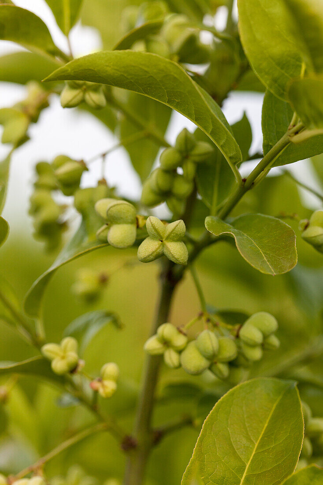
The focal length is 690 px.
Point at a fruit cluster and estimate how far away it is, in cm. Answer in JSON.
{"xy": [215, 347], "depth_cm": 19.5}
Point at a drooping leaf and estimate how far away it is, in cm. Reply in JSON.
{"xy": [157, 88], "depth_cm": 17.1}
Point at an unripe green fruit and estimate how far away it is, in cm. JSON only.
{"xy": [193, 360], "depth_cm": 19.9}
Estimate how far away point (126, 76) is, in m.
0.169
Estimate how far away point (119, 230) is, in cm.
19.3
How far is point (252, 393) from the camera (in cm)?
19.0
